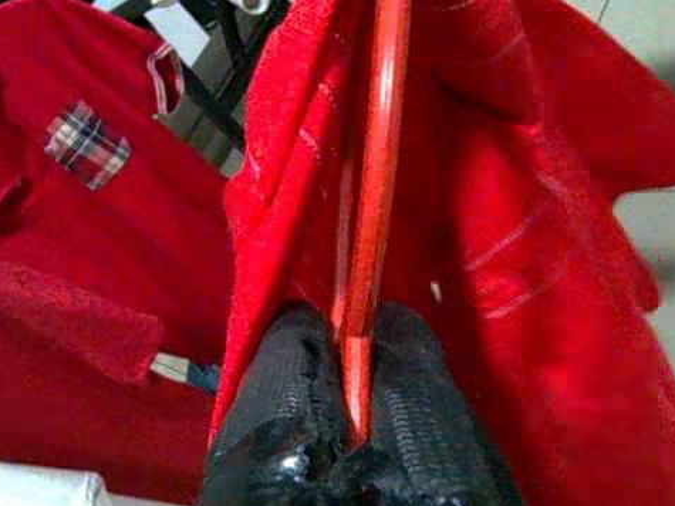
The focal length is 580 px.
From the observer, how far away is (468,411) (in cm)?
6.7

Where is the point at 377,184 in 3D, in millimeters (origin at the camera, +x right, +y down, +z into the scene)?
(5, -9, 79)

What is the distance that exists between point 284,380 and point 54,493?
62.7 cm

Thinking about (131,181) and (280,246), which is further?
(131,181)

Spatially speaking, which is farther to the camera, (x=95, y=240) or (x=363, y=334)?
(x=95, y=240)

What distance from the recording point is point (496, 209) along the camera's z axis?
0.135 m

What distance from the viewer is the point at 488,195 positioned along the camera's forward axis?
0.445 ft

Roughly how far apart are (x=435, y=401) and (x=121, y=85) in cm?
70.4

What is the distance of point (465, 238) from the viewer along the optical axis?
5.27 inches

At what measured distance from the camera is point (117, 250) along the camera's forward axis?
29.58 inches

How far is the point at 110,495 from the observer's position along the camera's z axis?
0.642 meters

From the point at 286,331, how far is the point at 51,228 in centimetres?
73.4

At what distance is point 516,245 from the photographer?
5.34 inches

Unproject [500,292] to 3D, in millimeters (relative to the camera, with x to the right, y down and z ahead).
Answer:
(38, 9, 135)

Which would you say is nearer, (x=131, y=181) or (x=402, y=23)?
(x=402, y=23)

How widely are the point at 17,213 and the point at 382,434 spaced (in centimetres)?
76.9

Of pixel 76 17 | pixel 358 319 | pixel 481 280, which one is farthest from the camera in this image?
pixel 76 17

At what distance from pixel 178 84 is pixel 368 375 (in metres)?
0.702

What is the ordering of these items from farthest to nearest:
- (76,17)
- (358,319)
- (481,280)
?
(76,17) > (481,280) > (358,319)

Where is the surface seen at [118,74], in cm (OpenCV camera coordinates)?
(-26.4, -21.5, 66.8)

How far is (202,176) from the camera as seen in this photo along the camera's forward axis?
74.5 centimetres

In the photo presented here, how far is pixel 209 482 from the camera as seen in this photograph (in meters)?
0.059

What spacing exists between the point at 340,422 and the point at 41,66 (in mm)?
715
